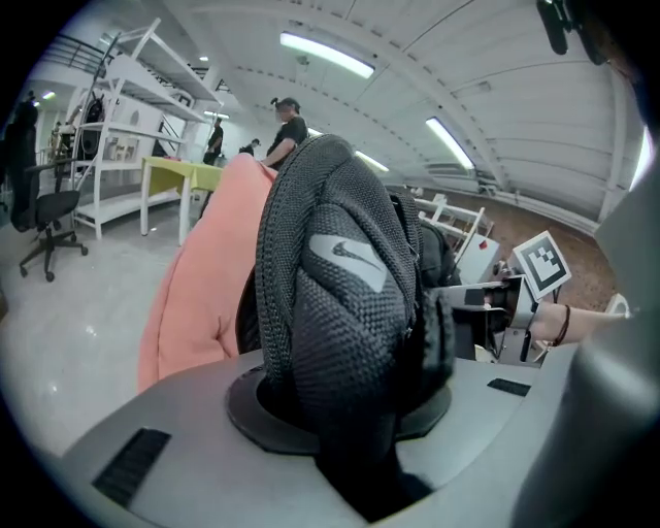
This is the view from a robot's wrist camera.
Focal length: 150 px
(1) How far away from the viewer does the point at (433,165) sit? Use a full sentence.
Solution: The range from the camera to the point at (433,165) is 3.17m.
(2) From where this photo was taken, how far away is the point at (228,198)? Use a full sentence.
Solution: From the lens, the point at (228,198) is about 0.20m away.
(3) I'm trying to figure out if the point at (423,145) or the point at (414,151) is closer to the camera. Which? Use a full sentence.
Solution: Of the two, the point at (423,145) and the point at (414,151), the one nearest the camera is the point at (423,145).
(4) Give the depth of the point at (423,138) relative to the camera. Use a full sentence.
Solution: Relative to the camera, the point at (423,138) sits at a depth of 2.53m.
